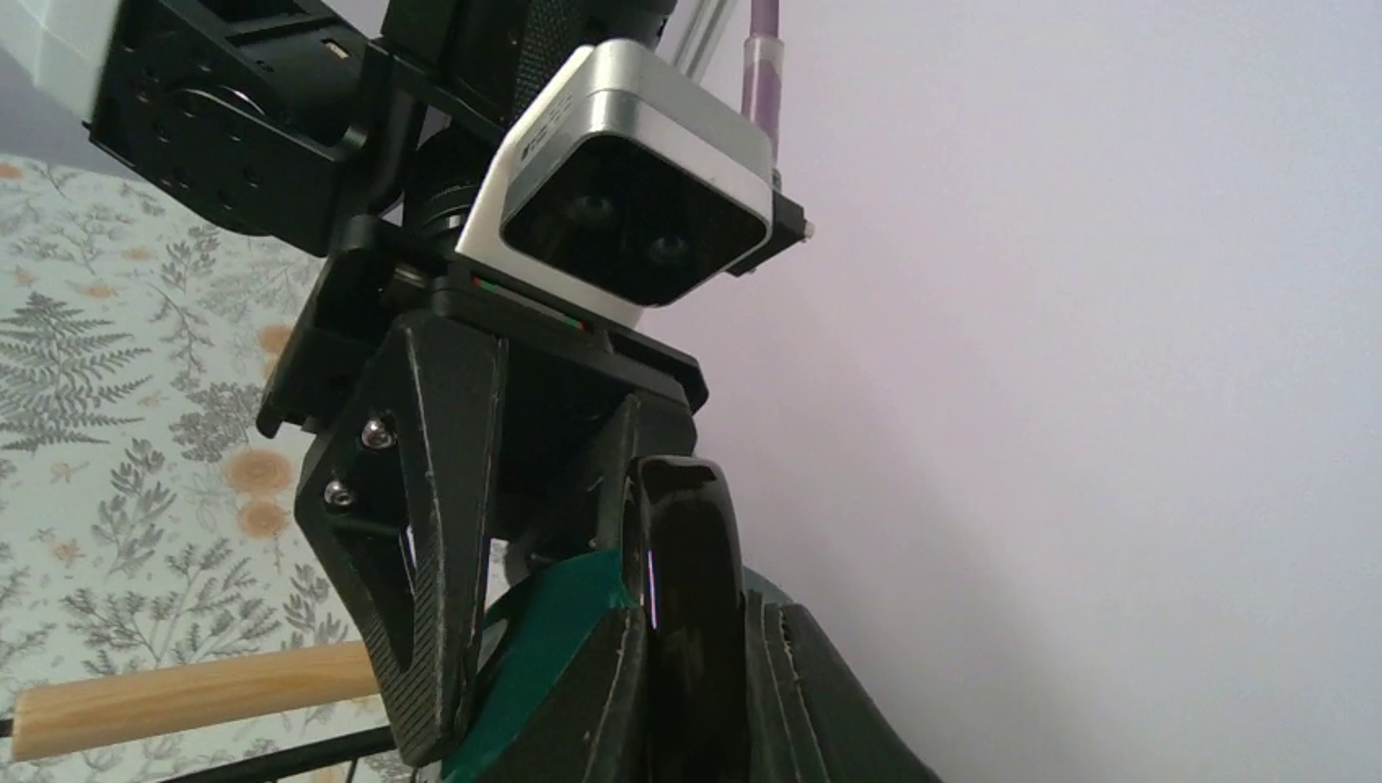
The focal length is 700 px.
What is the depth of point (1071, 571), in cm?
39.0
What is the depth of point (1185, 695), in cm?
33.8
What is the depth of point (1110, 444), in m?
0.380
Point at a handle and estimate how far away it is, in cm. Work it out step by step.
Pixel: (108, 710)
Opposite edges: (184, 665), (196, 728)
Size in the image = √((196 - 184)² + (728 - 665)²) = 64 px
Real size ≈ 1.8 cm
Distance from the camera = focal length × real size / size in the image = 700 × 1.8 / 64 = 19.7 cm
